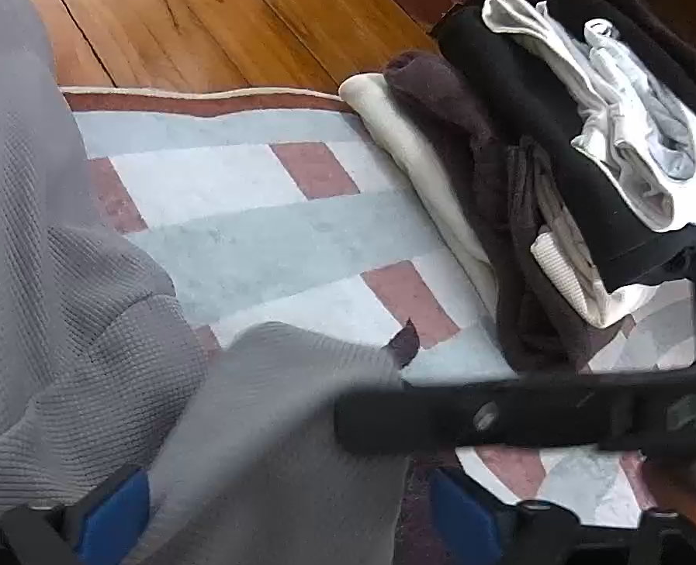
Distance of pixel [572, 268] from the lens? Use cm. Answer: ~42.4 centimeters
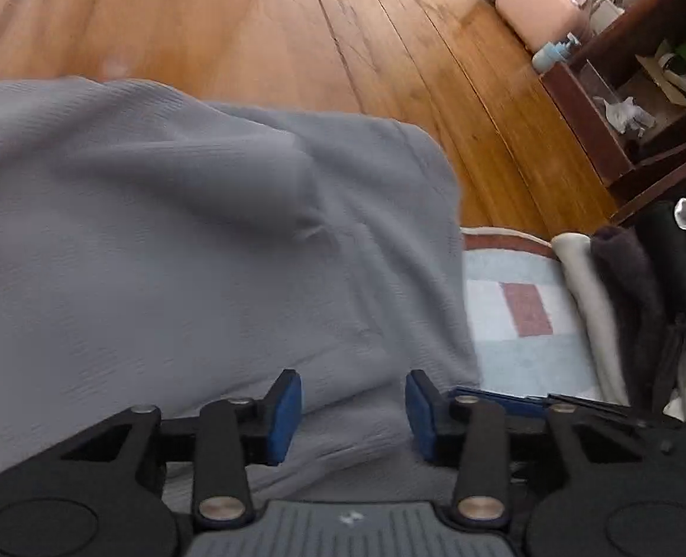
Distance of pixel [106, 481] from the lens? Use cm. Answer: ~6.2 centimeters
